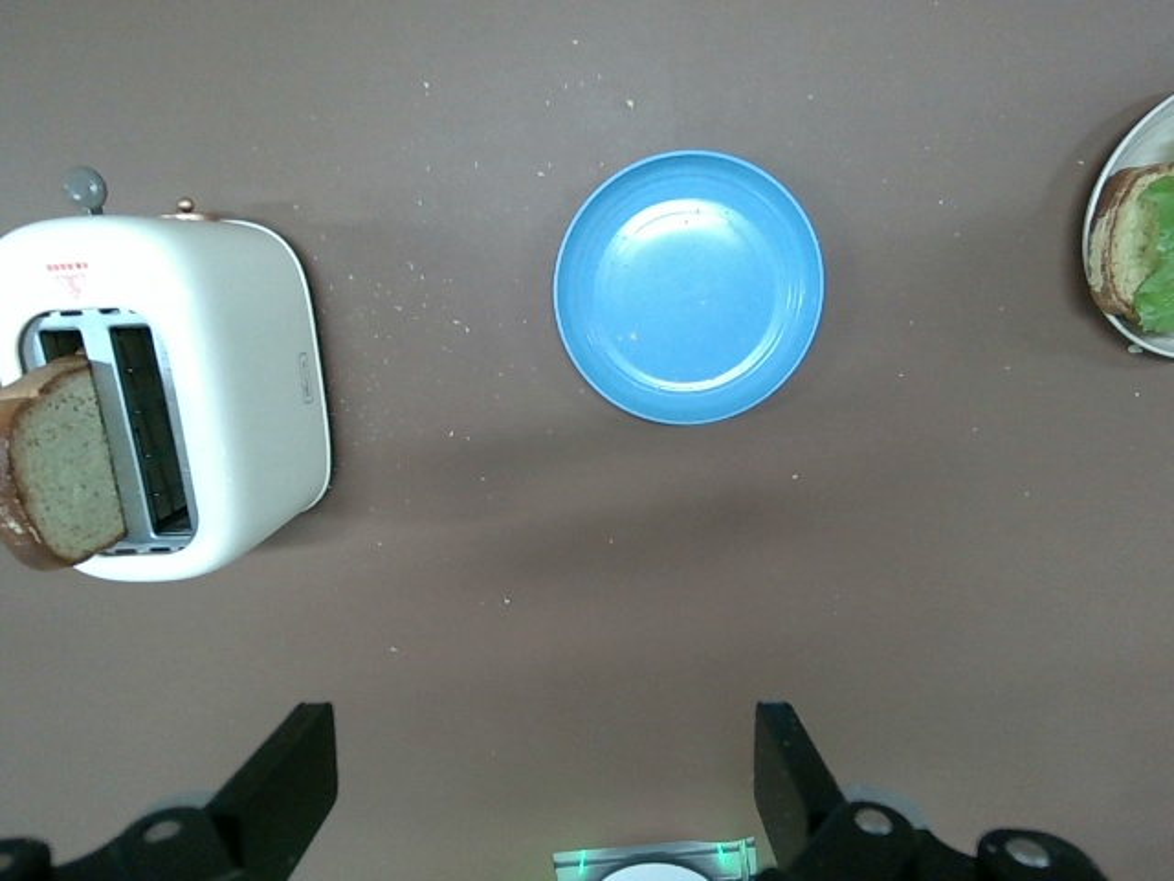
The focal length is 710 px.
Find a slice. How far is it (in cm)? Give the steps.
Pixel: (59, 490)
Opposite edges: (29, 374), (70, 564)
Size in the image = √((70 - 29)² + (564 - 374)²) = 194 px
Physical size ≈ 10.5 cm
Depth = focal length × physical size / size in the image = 710 × 10.5 / 194 = 38.4 cm
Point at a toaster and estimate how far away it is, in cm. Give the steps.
Pixel: (186, 307)
Opposite edges: (138, 217), (189, 577)
Size in the image = √((189 - 138)² + (577 - 217)²) = 364 px
Physical size ≈ 21.5 cm
Depth = focal length × physical size / size in the image = 710 × 21.5 / 364 = 41.9 cm
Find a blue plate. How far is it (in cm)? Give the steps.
Pixel: (690, 267)
Opposite edges: (688, 153), (688, 423)
Size in the image = 423 - 153 = 270 px
Physical size ≈ 19.7 cm
Depth = focal length × physical size / size in the image = 710 × 19.7 / 270 = 51.8 cm
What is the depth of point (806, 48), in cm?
50.3
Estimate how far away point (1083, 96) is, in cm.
50.7
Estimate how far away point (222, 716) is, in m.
0.656
